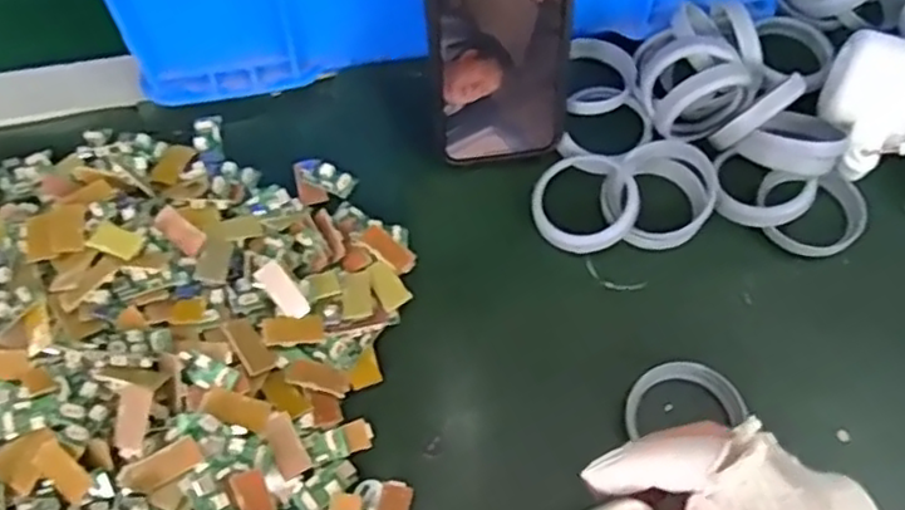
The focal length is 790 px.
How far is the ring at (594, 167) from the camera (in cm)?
44.3
